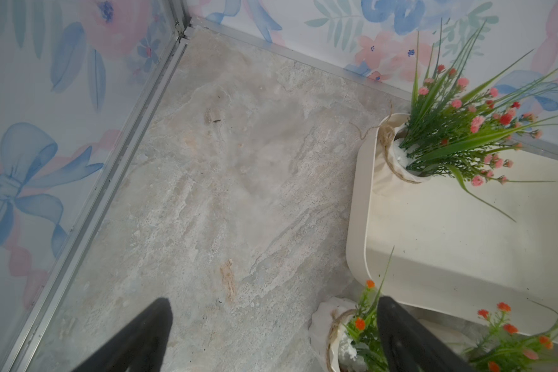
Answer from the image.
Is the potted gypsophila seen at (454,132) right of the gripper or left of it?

right

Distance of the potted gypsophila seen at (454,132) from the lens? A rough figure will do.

10 in

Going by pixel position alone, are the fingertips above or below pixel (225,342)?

above

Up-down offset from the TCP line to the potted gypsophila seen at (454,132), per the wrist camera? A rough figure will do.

1 in up

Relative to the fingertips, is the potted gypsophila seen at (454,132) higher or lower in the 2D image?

higher

